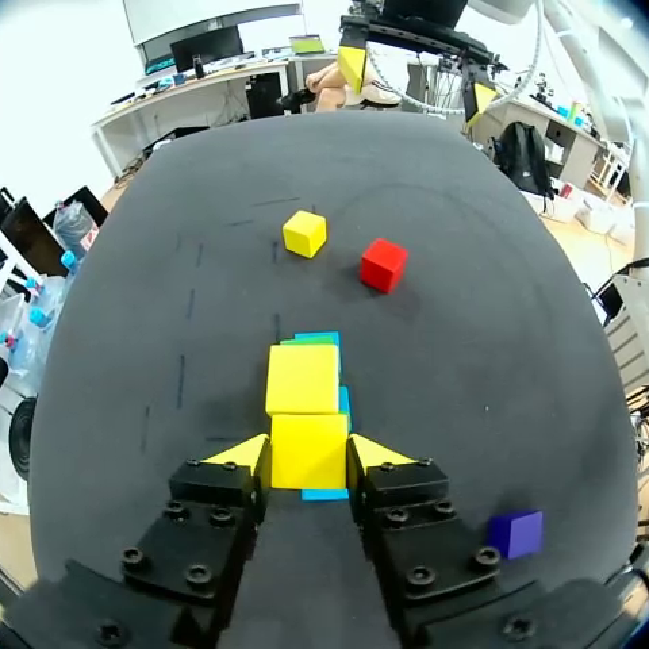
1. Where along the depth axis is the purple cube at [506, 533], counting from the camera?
approx. 0.117 metres
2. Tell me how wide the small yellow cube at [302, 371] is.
approx. 0.030 metres
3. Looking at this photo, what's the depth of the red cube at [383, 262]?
approx. 0.225 metres
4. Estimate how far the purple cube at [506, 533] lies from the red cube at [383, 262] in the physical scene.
approx. 0.230 metres
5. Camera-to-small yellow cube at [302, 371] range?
approx. 0.121 metres
